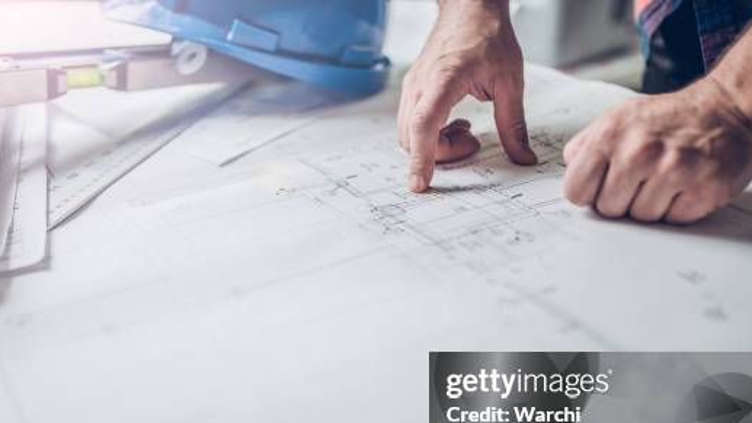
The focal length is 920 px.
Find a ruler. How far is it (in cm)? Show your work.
Location: (121, 159)
Edges: (48, 208), (245, 85)
Size in pixels = sqrt((245 - 48)^2 + (208 - 85)^2) = 232 px
Physical size: about 20.0 cm
Depth = focal length * physical size / size in pixels = 920 * 20.0 / 232 = 79.3 cm
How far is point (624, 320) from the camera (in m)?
0.562
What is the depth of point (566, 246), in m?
0.639
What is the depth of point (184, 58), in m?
0.908
